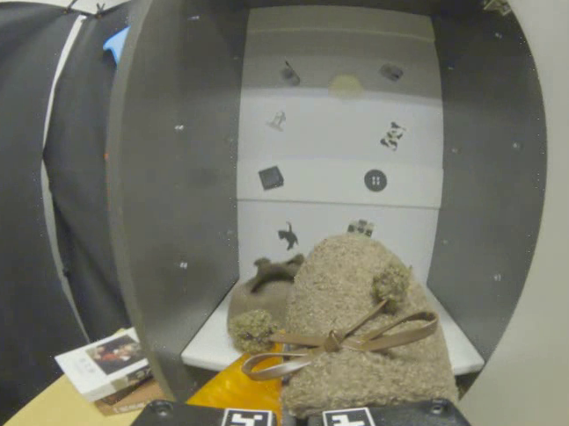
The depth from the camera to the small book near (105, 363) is 43 cm.
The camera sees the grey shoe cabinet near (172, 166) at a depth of 28 cm.
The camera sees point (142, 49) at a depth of 19 cm.
